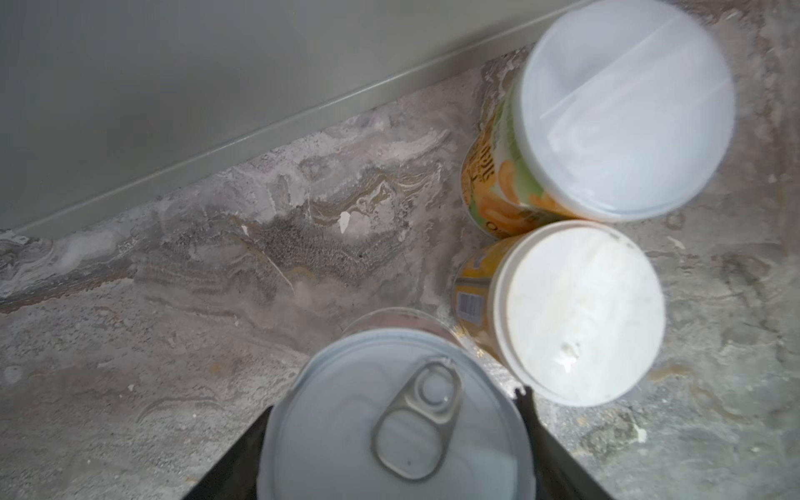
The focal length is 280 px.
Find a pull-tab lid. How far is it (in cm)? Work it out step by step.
Location: (356, 428)
Edge pixels: (271, 414), (518, 414)
Size in the image = 518 - 271 = 247 px
Actual size: about 6.9 cm
Distance = focal length * actual size / size in the image = 280 * 6.9 / 247 = 7.8 cm
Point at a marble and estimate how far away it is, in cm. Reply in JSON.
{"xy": [168, 315], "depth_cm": 17.3}
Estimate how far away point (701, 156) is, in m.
0.099
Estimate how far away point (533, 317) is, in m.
0.104
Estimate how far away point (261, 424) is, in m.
0.080
